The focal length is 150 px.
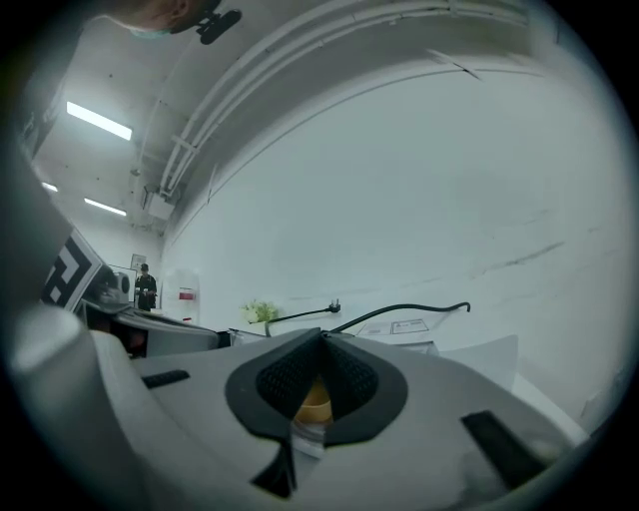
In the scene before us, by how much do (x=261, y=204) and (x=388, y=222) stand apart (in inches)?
30.91

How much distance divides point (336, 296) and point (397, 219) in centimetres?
35.2

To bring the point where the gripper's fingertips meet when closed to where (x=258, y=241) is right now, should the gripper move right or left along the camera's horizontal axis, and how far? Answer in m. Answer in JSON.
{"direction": "left", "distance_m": 0.359}

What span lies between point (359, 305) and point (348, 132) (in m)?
0.879

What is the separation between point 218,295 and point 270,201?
78.3 centimetres

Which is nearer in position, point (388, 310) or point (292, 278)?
point (388, 310)

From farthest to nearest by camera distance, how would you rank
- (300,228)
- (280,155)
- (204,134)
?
1. (204,134)
2. (280,155)
3. (300,228)

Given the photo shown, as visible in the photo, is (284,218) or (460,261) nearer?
(460,261)

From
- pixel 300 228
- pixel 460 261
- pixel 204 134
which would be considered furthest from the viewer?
pixel 204 134

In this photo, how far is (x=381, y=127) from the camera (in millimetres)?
599

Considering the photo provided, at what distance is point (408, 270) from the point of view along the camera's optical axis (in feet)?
1.430

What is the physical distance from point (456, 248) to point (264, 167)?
1269mm

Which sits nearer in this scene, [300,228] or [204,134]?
[300,228]

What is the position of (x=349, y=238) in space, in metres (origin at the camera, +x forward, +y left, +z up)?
(0.563, -0.111, 0.062)

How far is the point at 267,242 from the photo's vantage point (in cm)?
79.6

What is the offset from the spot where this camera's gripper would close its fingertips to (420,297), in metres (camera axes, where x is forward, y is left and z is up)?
(0.292, -0.310, -0.079)

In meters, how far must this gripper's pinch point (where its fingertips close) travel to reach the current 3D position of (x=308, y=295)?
0.504

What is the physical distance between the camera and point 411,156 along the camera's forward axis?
50.1 cm

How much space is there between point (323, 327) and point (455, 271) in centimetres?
47.9

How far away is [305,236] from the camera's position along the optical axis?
672 mm

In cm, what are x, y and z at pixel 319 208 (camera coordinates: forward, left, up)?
(67.1, 0.8, 21.1)

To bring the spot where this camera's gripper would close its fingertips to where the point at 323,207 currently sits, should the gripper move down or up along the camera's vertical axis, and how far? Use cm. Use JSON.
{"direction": "up", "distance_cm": 26.5}

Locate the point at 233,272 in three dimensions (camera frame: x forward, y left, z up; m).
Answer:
(0.915, 0.581, -0.124)

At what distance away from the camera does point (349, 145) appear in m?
0.670

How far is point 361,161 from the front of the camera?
0.613 m

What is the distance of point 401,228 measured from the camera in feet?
1.558

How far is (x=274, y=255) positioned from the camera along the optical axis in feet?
2.441
